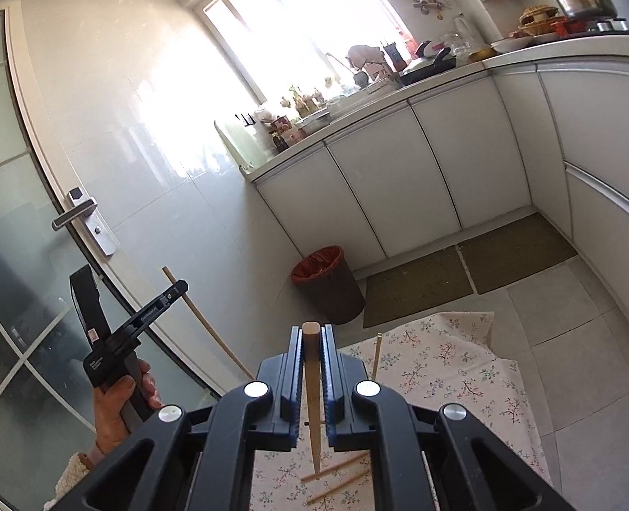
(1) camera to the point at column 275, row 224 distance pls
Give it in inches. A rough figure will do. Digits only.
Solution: 54
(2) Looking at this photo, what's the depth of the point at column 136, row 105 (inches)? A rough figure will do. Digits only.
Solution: 31
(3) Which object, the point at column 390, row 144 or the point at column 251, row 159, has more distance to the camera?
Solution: point at column 251, row 159
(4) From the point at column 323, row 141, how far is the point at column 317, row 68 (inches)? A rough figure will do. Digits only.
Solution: 31
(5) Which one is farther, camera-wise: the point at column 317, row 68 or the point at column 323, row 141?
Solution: point at column 317, row 68
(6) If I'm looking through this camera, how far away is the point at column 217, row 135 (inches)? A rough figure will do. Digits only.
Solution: 46
